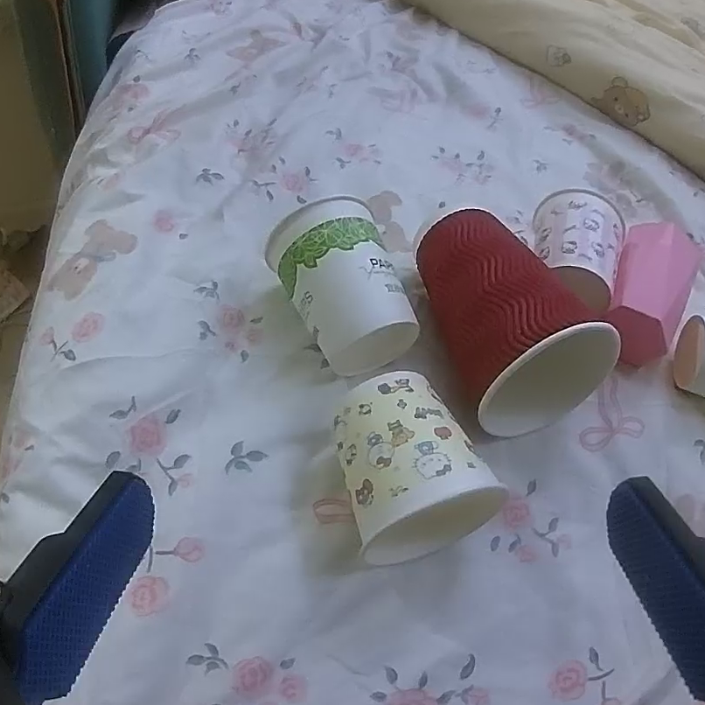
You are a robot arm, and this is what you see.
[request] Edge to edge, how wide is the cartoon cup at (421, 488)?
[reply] Roughly 0.055 m.
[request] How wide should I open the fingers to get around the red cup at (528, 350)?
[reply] Roughly 0.072 m.
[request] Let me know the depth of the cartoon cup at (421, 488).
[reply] Roughly 0.202 m.
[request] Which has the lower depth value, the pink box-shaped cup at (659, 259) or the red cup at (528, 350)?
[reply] The red cup.
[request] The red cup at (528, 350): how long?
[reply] Roughly 0.133 m.
